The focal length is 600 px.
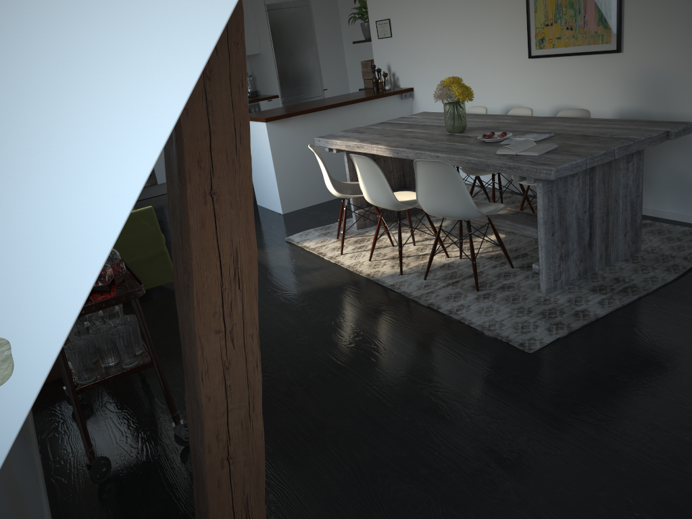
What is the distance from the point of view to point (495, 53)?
506 cm

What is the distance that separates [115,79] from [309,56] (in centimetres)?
772

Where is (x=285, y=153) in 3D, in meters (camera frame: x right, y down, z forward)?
(-0.57, -0.99, 5.62)

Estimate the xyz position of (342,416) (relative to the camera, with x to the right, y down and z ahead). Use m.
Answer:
(-0.02, 0.66, 2.53)

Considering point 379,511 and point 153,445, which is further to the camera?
point 153,445

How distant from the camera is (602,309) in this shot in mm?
3069

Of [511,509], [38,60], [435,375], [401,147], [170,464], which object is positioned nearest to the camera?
[38,60]

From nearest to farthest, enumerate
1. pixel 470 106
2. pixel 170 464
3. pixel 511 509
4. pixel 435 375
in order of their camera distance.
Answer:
pixel 511 509, pixel 170 464, pixel 435 375, pixel 470 106

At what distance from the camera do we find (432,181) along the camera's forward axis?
133 inches

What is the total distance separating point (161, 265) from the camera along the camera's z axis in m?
4.20

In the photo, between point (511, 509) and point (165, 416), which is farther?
point (165, 416)

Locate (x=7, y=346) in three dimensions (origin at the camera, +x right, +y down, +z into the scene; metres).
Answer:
(-0.19, 0.05, 0.34)

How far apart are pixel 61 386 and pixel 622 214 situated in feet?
10.7

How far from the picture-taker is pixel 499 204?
11.8ft

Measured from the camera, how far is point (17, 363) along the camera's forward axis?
0.64m

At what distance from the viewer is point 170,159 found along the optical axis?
1.31 metres

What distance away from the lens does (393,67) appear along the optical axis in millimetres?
6322

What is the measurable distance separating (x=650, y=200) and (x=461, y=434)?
9.19 feet

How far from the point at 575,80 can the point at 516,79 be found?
59cm

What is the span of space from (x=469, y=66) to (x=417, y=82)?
2.59ft

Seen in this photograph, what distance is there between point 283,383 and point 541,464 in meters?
1.25

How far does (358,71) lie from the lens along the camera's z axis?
26.5 ft

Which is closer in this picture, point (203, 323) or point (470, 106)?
point (203, 323)
